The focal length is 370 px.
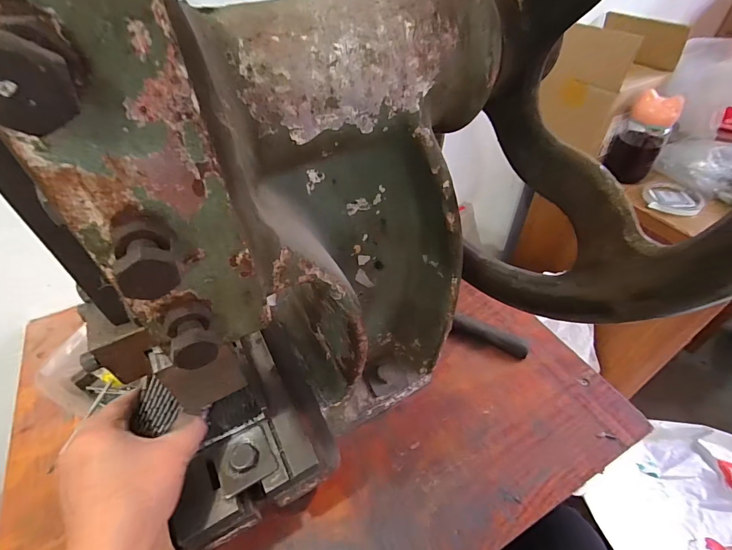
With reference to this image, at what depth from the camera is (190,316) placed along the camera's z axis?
15.5 centimetres

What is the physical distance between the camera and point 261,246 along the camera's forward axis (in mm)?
186

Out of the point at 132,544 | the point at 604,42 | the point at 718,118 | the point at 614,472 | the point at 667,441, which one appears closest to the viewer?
the point at 132,544

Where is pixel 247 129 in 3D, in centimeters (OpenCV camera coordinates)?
(-5.5, -6.7, 17.3)

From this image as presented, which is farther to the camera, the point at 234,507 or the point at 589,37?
the point at 589,37

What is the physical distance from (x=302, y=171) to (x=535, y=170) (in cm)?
16.7

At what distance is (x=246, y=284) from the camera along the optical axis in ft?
0.555

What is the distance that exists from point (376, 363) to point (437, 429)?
9.3cm

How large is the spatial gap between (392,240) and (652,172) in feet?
2.212

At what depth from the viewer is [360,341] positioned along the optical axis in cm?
29.3

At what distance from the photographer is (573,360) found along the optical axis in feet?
1.449

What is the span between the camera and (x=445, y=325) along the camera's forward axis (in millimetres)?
372

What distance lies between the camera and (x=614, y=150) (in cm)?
68.0

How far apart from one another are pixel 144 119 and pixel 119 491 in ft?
0.708

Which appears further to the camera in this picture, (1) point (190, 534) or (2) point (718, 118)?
(2) point (718, 118)

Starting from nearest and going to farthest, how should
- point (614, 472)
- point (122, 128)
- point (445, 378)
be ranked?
point (122, 128)
point (445, 378)
point (614, 472)

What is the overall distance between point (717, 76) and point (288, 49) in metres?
0.907

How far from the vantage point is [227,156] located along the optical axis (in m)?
0.152

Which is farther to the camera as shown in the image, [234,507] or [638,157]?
[638,157]

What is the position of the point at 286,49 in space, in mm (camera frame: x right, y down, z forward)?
(-36, -103, 169)

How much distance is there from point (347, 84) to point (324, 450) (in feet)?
0.870

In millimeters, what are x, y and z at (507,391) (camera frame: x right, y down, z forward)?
(159, 130, 417)

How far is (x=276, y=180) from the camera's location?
228 millimetres
